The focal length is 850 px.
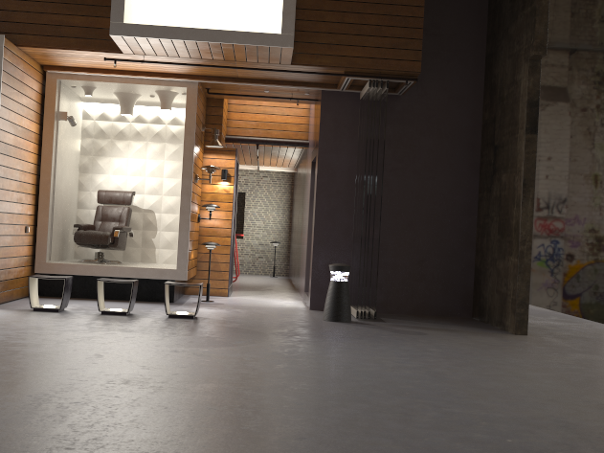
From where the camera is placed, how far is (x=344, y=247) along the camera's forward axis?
11.7 m

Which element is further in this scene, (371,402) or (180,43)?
(180,43)

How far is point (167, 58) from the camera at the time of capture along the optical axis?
10.3 m

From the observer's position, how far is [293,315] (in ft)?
35.0

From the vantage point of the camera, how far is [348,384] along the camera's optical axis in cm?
582

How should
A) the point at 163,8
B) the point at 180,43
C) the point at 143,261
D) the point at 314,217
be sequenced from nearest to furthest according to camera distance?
the point at 180,43 → the point at 163,8 → the point at 314,217 → the point at 143,261

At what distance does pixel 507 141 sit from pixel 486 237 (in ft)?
4.62

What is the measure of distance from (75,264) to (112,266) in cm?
49

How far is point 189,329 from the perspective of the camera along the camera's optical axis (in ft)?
28.0

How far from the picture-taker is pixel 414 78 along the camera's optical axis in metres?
10.5

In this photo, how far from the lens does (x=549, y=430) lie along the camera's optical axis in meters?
4.67

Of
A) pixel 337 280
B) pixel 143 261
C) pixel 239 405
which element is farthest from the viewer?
pixel 143 261

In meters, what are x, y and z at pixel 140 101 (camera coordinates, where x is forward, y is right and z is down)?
(12.88, -2.45, -1.90)

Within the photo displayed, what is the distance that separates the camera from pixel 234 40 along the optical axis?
9.28 metres

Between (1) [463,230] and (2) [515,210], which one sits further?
(1) [463,230]

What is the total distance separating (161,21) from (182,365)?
237 inches

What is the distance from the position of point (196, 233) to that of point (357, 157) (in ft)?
9.32

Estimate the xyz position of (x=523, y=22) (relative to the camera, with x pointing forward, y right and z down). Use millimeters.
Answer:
(10090, 2643, -2437)

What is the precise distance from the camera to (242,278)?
62.4 ft

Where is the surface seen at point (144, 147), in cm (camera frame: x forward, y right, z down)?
(1307, -243, -122)

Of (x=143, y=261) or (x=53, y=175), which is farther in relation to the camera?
(x=143, y=261)

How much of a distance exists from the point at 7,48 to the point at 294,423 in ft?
22.9

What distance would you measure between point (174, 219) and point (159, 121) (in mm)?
1536
